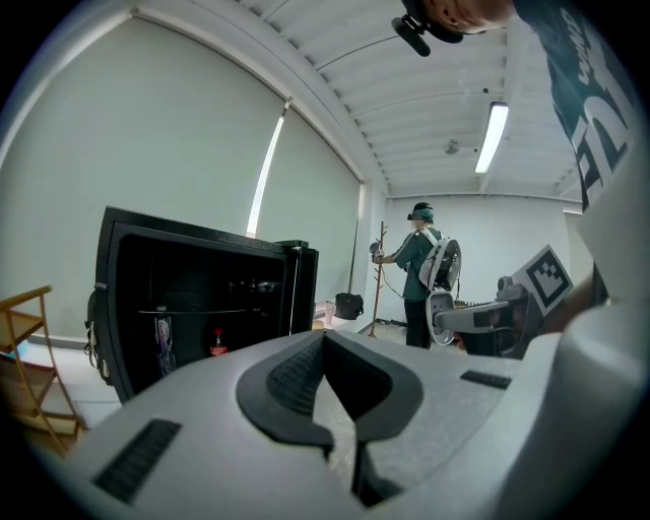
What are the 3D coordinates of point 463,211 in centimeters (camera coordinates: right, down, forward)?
(276.6, -92.3, 239.0)

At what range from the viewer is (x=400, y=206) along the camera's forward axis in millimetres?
3130

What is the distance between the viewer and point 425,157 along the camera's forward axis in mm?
2006

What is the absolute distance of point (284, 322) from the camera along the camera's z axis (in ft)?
1.156

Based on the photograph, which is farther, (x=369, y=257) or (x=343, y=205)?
(x=369, y=257)

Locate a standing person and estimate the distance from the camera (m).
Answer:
(421, 269), 1.185 m

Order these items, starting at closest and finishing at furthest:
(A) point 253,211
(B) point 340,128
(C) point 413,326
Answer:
(A) point 253,211
(C) point 413,326
(B) point 340,128

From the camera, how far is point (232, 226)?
89.3 centimetres

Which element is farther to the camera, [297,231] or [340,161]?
[340,161]

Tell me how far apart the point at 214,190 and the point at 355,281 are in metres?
2.156

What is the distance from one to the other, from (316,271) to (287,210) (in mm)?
1056

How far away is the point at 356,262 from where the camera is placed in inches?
95.88

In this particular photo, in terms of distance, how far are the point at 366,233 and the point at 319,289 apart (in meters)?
1.280

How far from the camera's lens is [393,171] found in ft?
8.420

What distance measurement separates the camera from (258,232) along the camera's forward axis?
1.054 metres

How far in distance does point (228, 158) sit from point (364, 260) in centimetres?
213.7

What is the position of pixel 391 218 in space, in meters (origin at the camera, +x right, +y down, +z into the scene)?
(1.468, -0.866, 3.201)

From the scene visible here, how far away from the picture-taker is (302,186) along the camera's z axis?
4.563 ft
